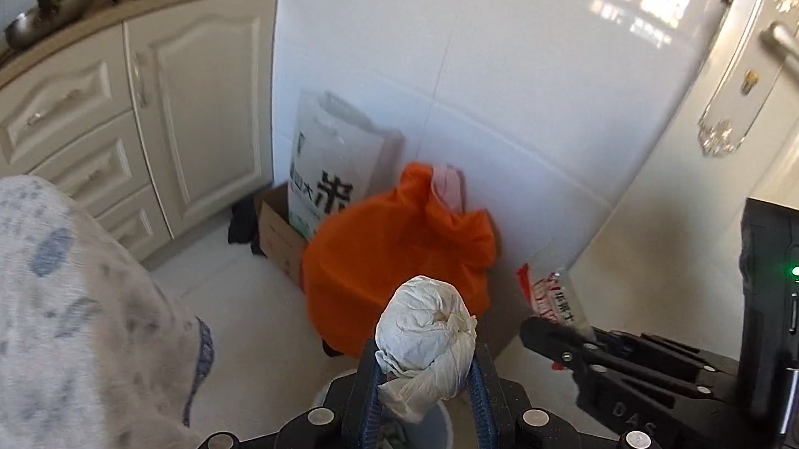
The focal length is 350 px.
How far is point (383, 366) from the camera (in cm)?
10.2
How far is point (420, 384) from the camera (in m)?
0.10
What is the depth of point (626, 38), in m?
0.34
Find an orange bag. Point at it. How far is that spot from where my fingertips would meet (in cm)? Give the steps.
Where the fingertips would meet: at (424, 354), depth ≈ 13.1 cm
Orange bag: at (397, 235), depth ≈ 62.1 cm
Ahead = object depth - fingertip depth = 62.1 - 13.1 = 49.0 cm
Right of the fingertips ≈ -5.0 cm
Down from the fingertips ≈ -8.7 cm
Distance = √(ahead² + right² + down²) = √(49.0² + (-5.0)² + (-8.7)²) = 50.0 cm
